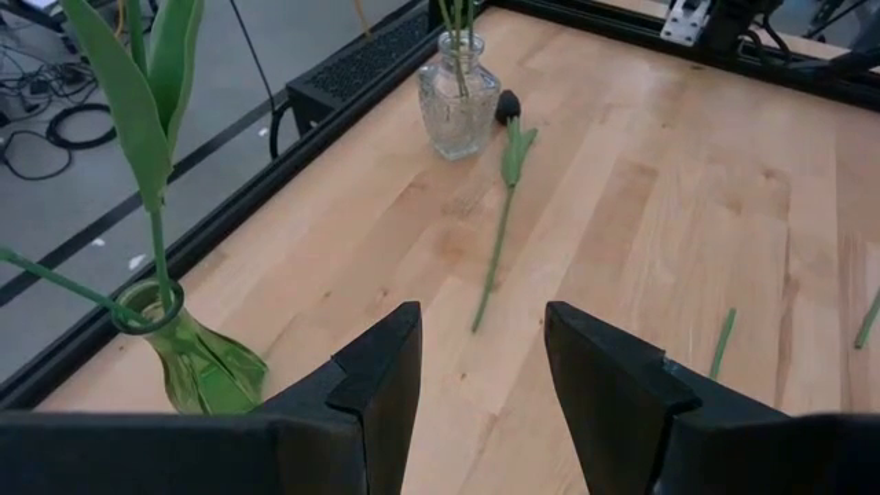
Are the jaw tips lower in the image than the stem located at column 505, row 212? yes
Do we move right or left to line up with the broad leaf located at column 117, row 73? left
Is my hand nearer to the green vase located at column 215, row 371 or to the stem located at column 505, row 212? the green vase
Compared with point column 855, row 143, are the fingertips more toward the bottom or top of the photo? bottom
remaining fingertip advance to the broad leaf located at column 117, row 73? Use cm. ~8.2 centimetres
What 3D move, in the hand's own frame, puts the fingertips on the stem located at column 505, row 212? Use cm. 5.3 centimetres right; 6.4 centimetres down; 35.2 centimetres forward
